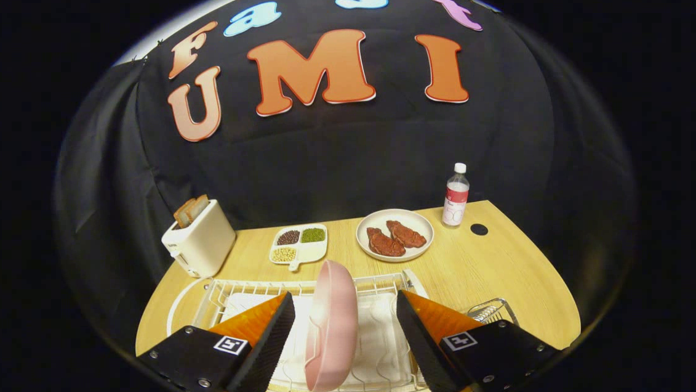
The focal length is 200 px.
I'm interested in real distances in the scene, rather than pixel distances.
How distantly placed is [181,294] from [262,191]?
0.460 m

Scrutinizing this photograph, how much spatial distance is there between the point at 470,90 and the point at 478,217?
1.499 feet

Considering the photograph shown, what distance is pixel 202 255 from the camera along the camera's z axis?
366 mm

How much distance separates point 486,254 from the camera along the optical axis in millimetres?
375

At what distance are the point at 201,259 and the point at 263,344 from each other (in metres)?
0.438

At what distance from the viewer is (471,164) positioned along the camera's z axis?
570 mm

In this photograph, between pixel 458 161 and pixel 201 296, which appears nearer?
pixel 201 296

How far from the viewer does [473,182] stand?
0.601 m

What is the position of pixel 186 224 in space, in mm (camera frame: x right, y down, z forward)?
(-396, 67, 372)

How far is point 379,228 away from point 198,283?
51.4 cm

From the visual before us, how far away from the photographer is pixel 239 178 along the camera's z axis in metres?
0.616

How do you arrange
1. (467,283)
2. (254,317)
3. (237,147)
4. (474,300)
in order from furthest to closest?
(237,147) → (467,283) → (474,300) → (254,317)

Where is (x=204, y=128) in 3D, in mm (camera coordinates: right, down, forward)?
(-473, -275, 517)

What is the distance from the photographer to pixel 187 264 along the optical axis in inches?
13.77

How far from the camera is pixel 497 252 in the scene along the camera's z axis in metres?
0.372

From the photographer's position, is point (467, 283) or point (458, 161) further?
point (458, 161)

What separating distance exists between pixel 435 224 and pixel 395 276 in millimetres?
284

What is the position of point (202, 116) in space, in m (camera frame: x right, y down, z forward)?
(-0.478, -0.321, 0.494)

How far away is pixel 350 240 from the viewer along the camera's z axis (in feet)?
1.679

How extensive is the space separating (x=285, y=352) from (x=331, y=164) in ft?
1.774

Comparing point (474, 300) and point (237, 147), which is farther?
point (237, 147)

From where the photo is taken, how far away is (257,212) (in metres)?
0.682

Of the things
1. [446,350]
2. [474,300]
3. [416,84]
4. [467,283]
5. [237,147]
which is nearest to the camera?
[446,350]
